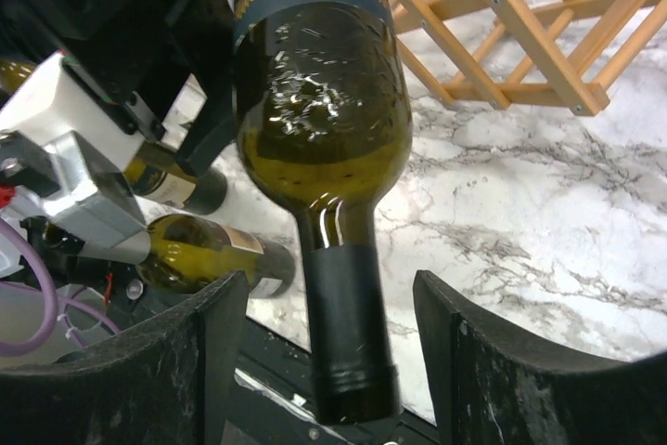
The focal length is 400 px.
**Hey, if I nudge the gripper 8.3 cm forward, are the fingertips going to end up short of the wine rack at [533, 25]? Answer yes or no.**
Yes.

**In the picture, is the bottle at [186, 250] further left or further right than the wine rack at [533, 25]?**
Left.

**For the bottle to reach the wine rack at [533, 25], which vertical direction in the image does it need to move?**
Up.

